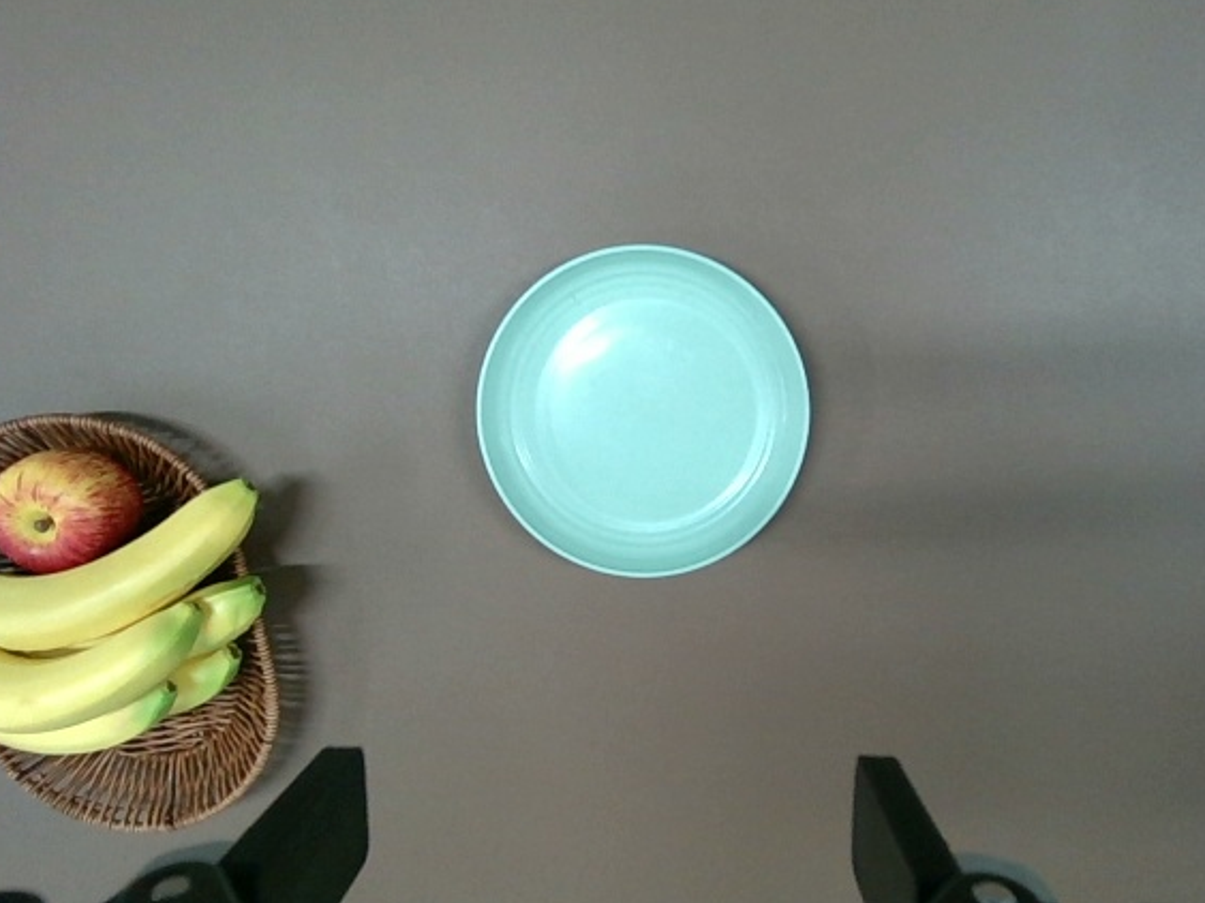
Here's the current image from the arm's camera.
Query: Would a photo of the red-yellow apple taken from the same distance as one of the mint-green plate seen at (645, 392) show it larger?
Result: no
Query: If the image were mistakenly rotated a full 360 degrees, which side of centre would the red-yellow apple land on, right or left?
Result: left
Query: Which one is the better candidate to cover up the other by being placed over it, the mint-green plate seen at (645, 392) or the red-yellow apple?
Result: the mint-green plate
